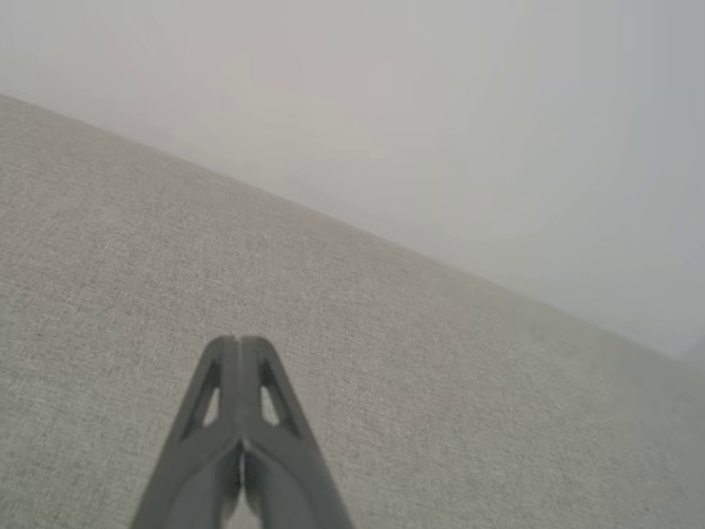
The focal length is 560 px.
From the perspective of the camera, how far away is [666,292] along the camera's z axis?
0.822 metres

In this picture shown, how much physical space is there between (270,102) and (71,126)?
23.6 centimetres

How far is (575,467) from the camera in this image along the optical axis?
317 millimetres

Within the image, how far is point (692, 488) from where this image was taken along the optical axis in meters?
0.346

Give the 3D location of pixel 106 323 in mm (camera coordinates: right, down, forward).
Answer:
(-116, 28, 248)

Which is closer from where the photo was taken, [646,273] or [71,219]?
[71,219]

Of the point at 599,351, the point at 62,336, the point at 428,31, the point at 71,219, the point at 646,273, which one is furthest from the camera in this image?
the point at 646,273

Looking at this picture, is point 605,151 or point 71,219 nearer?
point 71,219

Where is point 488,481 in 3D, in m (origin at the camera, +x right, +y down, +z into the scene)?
(0.064, 0.105, 0.284)

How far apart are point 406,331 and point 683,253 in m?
0.585

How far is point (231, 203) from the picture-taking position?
39.8 centimetres

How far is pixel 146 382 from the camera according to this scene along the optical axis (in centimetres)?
23.2

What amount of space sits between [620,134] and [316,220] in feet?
1.376

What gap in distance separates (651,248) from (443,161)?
0.312m

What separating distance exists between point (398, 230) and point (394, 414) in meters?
0.427

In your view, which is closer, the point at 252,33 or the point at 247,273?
the point at 247,273

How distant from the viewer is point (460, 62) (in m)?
0.598

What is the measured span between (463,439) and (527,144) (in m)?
0.449

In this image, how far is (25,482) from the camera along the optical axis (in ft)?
0.582

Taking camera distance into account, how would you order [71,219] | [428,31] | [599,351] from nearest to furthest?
[71,219] → [599,351] → [428,31]

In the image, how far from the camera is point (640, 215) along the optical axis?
74.4cm

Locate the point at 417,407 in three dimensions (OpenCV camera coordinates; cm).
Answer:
(3.3, 7.5, 30.2)

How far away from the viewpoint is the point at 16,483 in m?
0.176
